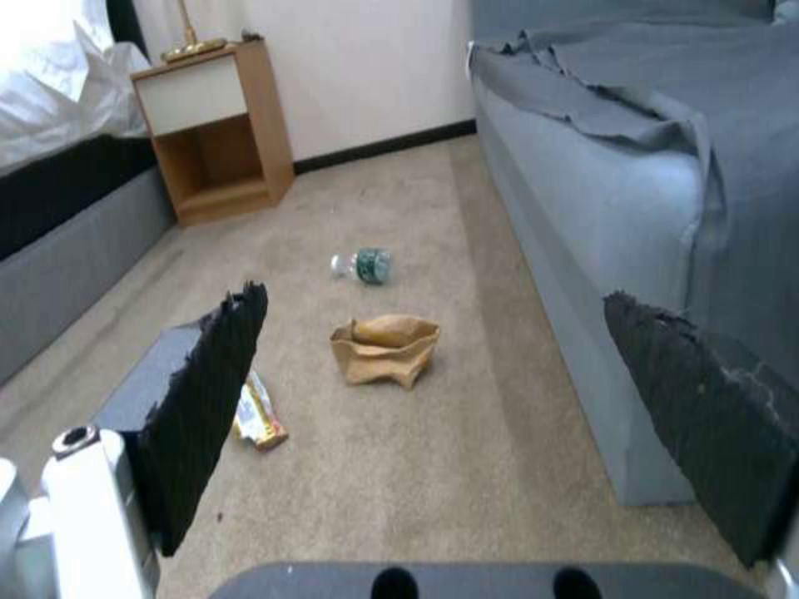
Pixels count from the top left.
The brown paper bag located at [392, 346], length end to end? (in mm)
=> 169 mm
please estimate depth for the brown paper bag located at [392, 346]
(in mm)
=> 706 mm
